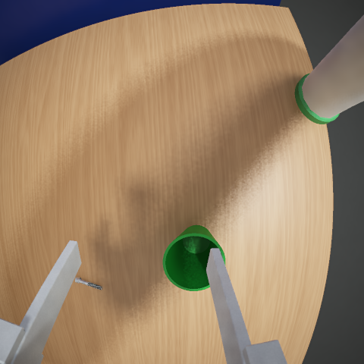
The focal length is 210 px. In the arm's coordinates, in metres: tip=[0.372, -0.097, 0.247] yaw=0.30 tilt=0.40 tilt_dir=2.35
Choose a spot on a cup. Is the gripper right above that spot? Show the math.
Cup: pixel (191, 258)
Where the gripper would land: (174, 220)
Error right in the image ≈ 0.030 m
Error up in the image ≈ -0.051 m
Image right, in the arm's axes = (cos(yaw), sin(yaw)) = (cos(0.30), sin(0.30)) = (0.955, 0.296)
Image up, in the arm's axes = (-sin(yaw), cos(yaw)) = (-0.296, 0.955)
Move = error right * image right + error up * image up = 0.030 * (0.955, 0.296) + (-0.051) * (-0.296, 0.955) = (0.044, -0.040) m
New position = tip + move = (0.372, -0.097) + (0.044, -0.040) = (0.416, -0.137) m
Length of the move = sqrt(0.044^2 + (-0.040)^2) = 0.059 m
Lined up (within 0.02 m)? 0.059 >= 0.02, so no
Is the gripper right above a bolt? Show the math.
Bolt: pixel (87, 283)
Where the gripper would land: (174, 220)
Error right in the image ≈ -0.150 m
Error up in the image ≈ -0.130 m
Image right, in the arm's axes = (cos(yaw), sin(yaw)) = (cos(0.30), sin(0.30)) = (0.955, 0.296)
Image up, in the arm's axes = (-sin(yaw), cos(yaw)) = (-0.296, 0.955)
Move = error right * image right + error up * image up = -0.150 * (0.955, 0.296) + (-0.130) * (-0.296, 0.955) = (-0.105, -0.169) m
New position = tip + move = (0.372, -0.097) + (-0.105, -0.169) = (0.267, -0.266) m
Length of the move = sqrt((-0.105)^2 + (-0.169)^2) = 0.199 m
Lined up (within 0.02 m)? 0.199 >= 0.02, so no
